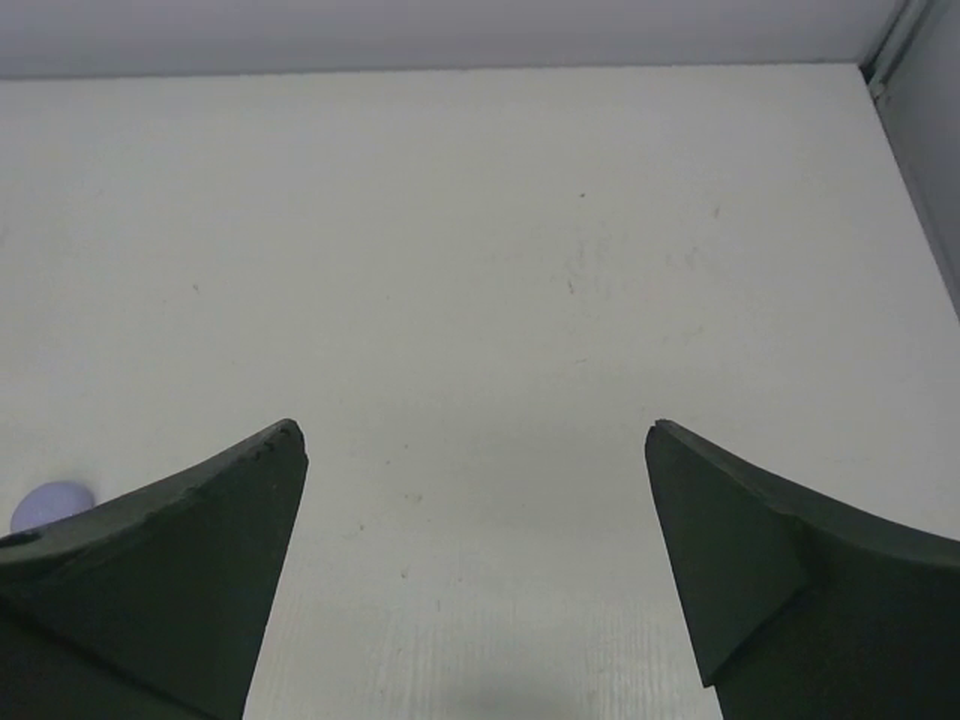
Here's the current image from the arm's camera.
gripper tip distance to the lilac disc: 0.38 m
